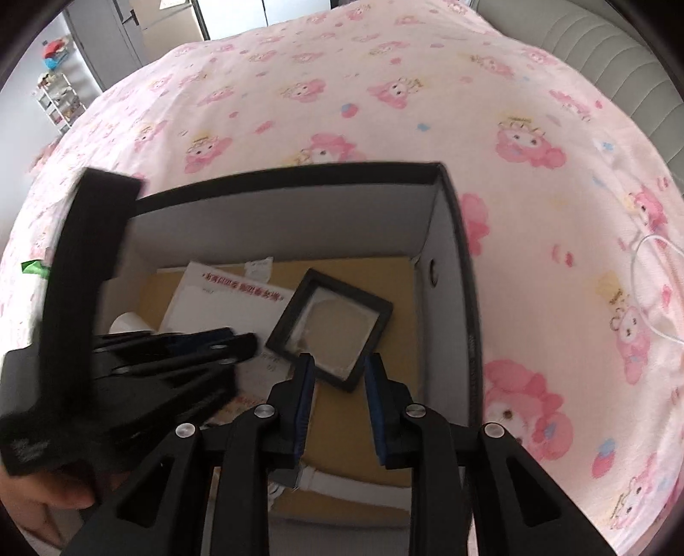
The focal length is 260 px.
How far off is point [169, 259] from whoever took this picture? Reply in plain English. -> The camera is separated from point [169, 259] by 23.2 centimeters.
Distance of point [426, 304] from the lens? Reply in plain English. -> Point [426, 304] is at a depth of 18.4 centimeters.
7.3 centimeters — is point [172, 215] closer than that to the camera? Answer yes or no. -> no
